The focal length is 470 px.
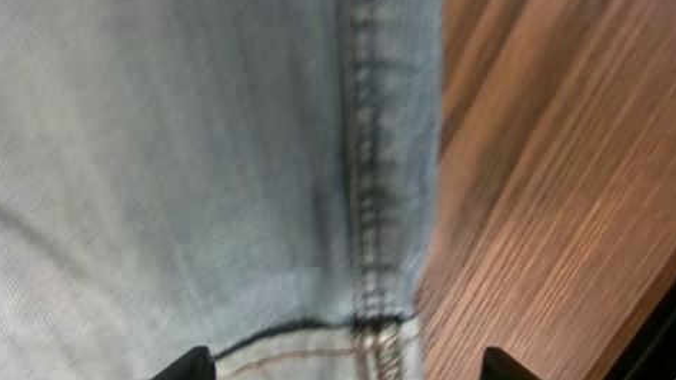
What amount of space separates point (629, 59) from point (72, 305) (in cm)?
15.8

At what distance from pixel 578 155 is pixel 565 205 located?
0.016 metres

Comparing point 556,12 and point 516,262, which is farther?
point 516,262

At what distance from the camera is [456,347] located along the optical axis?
14.8cm

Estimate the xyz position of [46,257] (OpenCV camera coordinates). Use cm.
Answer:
(-6.9, 1.6, 11.0)

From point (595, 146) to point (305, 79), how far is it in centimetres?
8.6

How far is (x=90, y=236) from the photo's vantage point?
110 millimetres

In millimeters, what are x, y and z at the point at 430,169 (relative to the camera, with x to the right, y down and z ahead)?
(25, -5, 123)

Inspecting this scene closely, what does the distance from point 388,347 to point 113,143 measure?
0.315ft

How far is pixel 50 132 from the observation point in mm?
101

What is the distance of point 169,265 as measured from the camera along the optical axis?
4.62 inches

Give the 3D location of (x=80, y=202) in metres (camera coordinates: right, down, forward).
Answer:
(-0.059, 0.003, 0.107)

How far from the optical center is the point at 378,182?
0.397 ft

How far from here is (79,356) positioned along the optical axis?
0.398 feet

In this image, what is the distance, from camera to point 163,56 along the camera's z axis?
100 millimetres

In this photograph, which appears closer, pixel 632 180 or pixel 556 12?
pixel 556 12

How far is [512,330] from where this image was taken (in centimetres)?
15.1

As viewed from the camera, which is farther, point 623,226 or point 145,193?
point 623,226

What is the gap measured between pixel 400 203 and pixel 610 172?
0.066 metres

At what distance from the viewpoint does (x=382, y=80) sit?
0.111 m
